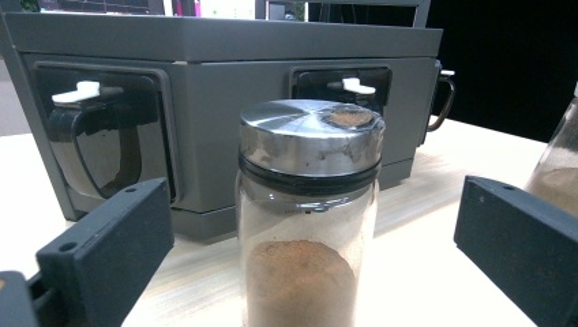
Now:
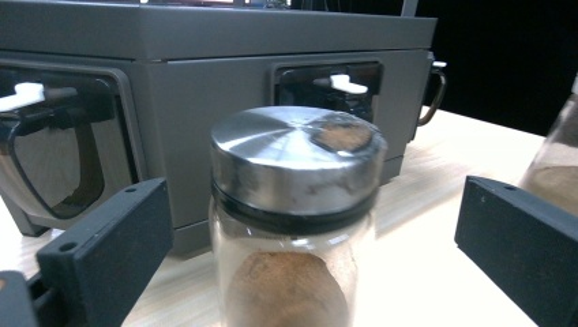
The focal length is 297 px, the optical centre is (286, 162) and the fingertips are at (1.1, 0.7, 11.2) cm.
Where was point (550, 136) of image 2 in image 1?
[554, 139]
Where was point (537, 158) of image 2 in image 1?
[542, 160]
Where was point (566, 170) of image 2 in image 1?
[571, 172]
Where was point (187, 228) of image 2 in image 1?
[212, 213]
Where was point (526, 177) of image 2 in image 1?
[532, 179]
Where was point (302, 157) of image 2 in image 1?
[314, 130]
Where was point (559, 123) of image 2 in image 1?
[562, 125]
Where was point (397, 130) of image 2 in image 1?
[405, 133]
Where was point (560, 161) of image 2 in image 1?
[566, 163]
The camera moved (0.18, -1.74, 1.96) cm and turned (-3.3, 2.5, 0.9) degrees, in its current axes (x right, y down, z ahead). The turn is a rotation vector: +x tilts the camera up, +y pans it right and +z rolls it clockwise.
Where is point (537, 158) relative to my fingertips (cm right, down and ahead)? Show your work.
Same point in image 1: (542, 160)
Lens distortion: small
Without the rotation = (542, 160) rotated by (3.3, -2.5, -0.9) degrees = (521, 139)
Shift in y = 139 − 158 = -19 px
Pixels from centre = 139 − 162 = -23 px
Depth = (focal length × move down − pixels from centre × move ahead) ÷ shift = (297 × (-1.74) − (-23) × 1.96) ÷ (-19) = (-516.78 − (-45.08)) ÷ (-19) = -471.7 ÷ (-19) = 24.8 cm
Right of the camera ≈ 21.3 cm
Down from the camera ≈ -0.4 cm
From the fingertips = (right, down, depth) − fingertips = (21.3, -0.4, 24.8) − (1.1, 0.7, 11.2) = (20.2, -1.1, 13.6) cm
Between the fingers? no
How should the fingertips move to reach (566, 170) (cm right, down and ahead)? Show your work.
Same point in image 1: (571, 172)
Lens distortion: small
Without the rotation = (571, 172) rotated by (3.3, -2.5, -0.9) degrees = (547, 151)
Shift in x = 547 − 566 = -19 px
Pixels from centre = 547 − 286 = 261 px
Depth = (focal length × move right − pixels from centre × move ahead) ÷ shift = (297 × 0.18 − 261 × 1.96) ÷ (-19) = (53.46 − 511.56) ÷ (-19) = -458.1 ÷ (-19) = 24.1 cm
Right of the camera ≈ 23.0 cm
Down from the camera ≈ 0.7 cm
From the fingertips = (right, down, depth) − fingertips = (23.0, 0.7, 24.1) − (1.1, 0.7, 11.2) = (21.9, 0.0, 12.9) cm
Between the fingers? no
